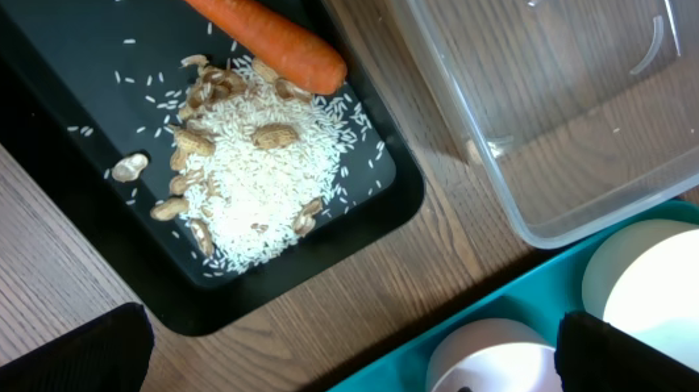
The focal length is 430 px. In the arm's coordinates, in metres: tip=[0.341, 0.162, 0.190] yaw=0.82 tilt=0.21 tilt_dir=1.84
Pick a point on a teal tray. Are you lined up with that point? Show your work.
Teal tray: at (533, 300)
Spot straight below the gripper: (321, 147)
Gap right in the picture ≈ 0.163 m
Gap up in the picture ≈ -0.124 m
Picture right, in the arm's axes = (cos(yaw), sin(yaw)) = (cos(0.82), sin(0.82)) = (0.682, 0.731)
Picture up, in the arm's axes = (-sin(yaw), cos(yaw)) = (-0.731, 0.682)
Move = gap right · picture right + gap up · picture up = 0.163 · (0.682, 0.731) + (-0.124) · (-0.731, 0.682) = (0.202, 0.035) m
New position = tip + move = (0.341, 0.162) + (0.202, 0.035) = (0.543, 0.197) m
Length of the move = √(0.202² + 0.035²) = 0.205 m
Lined up (within 0.02 m)? 0.205 ≥ 0.02, so no
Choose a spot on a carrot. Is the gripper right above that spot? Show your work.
Carrot: at (306, 61)
Spot straight below the gripper: (321, 147)
Gap right in the picture ≈ -0.009 m
Gap up in the picture ≈ 0.055 m
Picture right, in the arm's axes = (cos(yaw), sin(yaw)) = (cos(0.82), sin(0.82)) = (0.682, 0.731)
Picture up, in the arm's axes = (-sin(yaw), cos(yaw)) = (-0.731, 0.682)
Move = gap right · picture right + gap up · picture up = -0.009 · (0.682, 0.731) + 0.055 · (-0.731, 0.682) = (-0.046, 0.031) m
New position = tip + move = (0.341, 0.162) + (-0.046, 0.031) = (0.295, 0.193) m
Length of the move = √((-0.046)² + 0.031²) = 0.055 m
Lined up (within 0.02 m)? 0.055 ≥ 0.02, so no
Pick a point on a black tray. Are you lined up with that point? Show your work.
Black tray: at (28, 95)
Spot straight below the gripper: (321, 147)
Gap right in the picture ≈ -0.176 m
Gap up in the picture ≈ 0.034 m
Picture right, in the arm's axes = (cos(yaw), sin(yaw)) = (cos(0.82), sin(0.82)) = (0.682, 0.731)
Picture up, in the arm's axes = (-sin(yaw), cos(yaw)) = (-0.731, 0.682)
Move = gap right · picture right + gap up · picture up = -0.176 · (0.682, 0.731) + 0.034 · (-0.731, 0.682) = (-0.145, -0.105) m
New position = tip + move = (0.341, 0.162) + (-0.145, -0.105) = (0.196, 0.057) m
Length of the move = √((-0.145)² + (-0.105)²) = 0.179 m
Lined up (within 0.02 m)? 0.179 ≥ 0.02, so no
